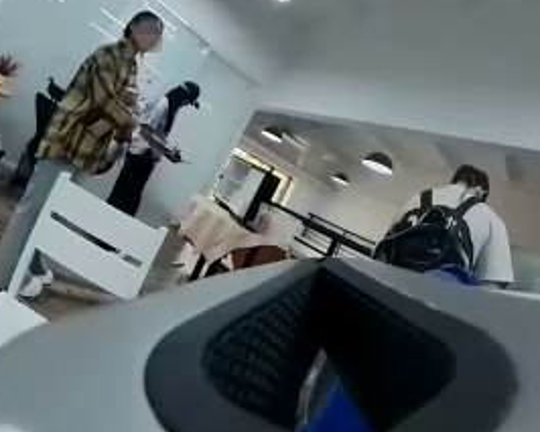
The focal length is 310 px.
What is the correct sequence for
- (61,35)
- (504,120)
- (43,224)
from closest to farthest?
(43,224)
(504,120)
(61,35)

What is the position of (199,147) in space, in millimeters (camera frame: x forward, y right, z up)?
(3955, -929, 866)

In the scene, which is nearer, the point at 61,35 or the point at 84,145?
the point at 84,145

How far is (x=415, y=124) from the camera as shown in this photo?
2537 mm

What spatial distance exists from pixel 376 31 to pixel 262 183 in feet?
8.11

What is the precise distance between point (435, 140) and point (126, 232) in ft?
8.40

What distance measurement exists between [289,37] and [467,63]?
9.177 feet

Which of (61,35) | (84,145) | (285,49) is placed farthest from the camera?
(285,49)

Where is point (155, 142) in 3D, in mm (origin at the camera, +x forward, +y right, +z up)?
(2529, -984, 576)

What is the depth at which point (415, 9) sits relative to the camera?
107.88 inches

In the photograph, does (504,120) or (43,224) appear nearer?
(43,224)

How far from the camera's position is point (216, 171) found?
4261 mm

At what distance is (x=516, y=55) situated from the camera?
75.63 inches

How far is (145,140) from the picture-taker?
8.194ft

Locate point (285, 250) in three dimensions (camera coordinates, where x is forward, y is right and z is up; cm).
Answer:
(264.4, 12.3, -28.8)

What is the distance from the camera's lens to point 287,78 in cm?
398.0

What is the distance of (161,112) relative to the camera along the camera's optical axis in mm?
2574

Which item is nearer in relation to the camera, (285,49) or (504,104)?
(504,104)

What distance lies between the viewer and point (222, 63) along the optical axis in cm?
366.7

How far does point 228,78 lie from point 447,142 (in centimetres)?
286.3

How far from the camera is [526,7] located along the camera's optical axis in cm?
183.3

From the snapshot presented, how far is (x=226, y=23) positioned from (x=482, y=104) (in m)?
3.22

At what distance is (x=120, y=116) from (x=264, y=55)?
318.4cm
